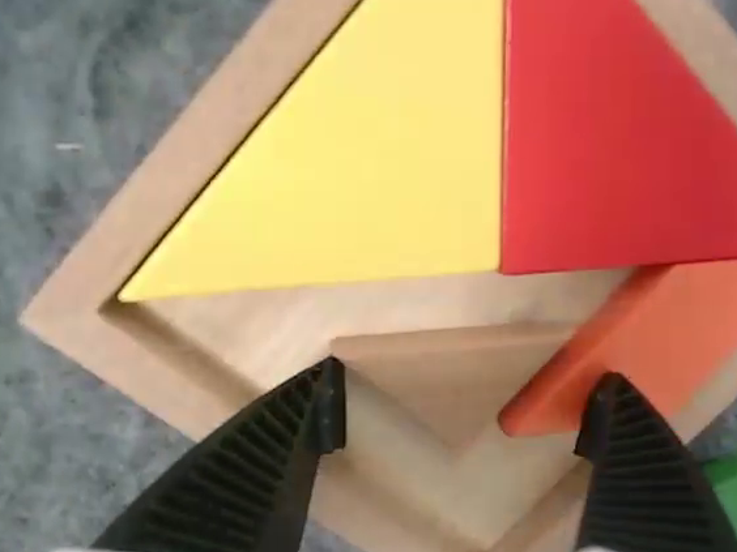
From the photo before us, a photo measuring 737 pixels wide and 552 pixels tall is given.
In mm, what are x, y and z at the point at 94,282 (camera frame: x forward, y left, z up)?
(107, 48, -1)

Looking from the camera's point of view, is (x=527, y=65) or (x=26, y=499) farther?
(x=26, y=499)

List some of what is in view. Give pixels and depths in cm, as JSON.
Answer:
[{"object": "square wooden tray", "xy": [77, 317], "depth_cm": 10.8}]

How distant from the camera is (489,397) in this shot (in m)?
0.12

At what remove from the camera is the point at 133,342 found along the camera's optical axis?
0.369 feet

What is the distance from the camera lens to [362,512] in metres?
0.13

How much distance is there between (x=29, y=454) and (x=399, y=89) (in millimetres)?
103

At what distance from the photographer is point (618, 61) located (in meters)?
0.10

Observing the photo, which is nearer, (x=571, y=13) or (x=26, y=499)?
(x=571, y=13)

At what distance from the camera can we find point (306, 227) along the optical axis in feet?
0.35

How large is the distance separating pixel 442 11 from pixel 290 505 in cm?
8.5

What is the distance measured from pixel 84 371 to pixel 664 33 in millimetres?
127

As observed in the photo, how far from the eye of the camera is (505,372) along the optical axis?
120 millimetres

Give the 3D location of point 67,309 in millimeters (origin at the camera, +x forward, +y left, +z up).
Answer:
(107, 53, -6)

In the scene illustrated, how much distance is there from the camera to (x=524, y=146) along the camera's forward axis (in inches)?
4.22

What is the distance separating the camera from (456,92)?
10.4cm

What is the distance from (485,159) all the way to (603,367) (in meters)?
0.05
